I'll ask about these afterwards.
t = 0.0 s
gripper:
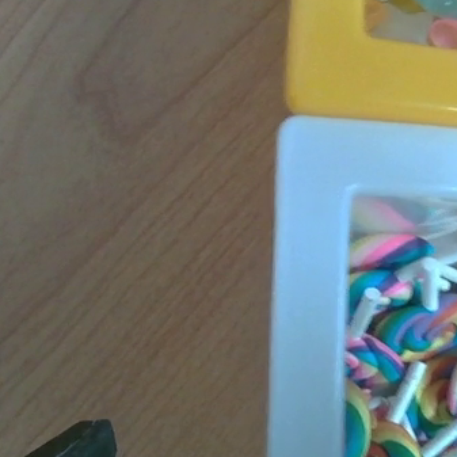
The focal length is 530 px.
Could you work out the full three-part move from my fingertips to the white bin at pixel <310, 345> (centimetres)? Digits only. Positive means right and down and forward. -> (0.1, -3.1, -1.1)
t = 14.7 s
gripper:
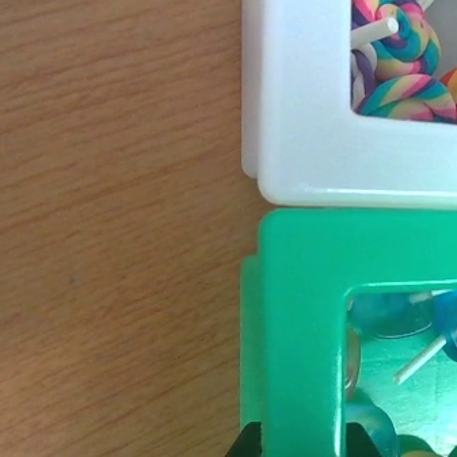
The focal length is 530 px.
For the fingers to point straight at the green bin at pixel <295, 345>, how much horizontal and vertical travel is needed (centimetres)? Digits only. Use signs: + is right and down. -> (-0.1, -3.3)
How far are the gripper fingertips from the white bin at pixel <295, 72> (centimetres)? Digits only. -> 6.5
